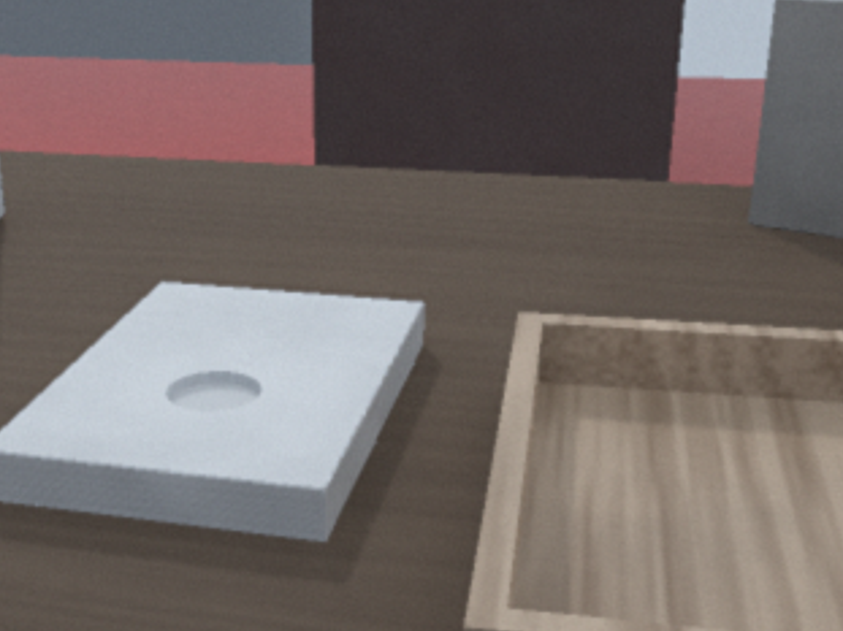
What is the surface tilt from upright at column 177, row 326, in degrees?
90
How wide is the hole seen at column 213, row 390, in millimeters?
26
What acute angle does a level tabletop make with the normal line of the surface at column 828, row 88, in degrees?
0
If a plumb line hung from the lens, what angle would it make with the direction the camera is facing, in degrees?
69
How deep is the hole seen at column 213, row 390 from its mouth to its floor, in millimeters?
4
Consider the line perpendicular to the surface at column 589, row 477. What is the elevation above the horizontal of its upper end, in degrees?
90
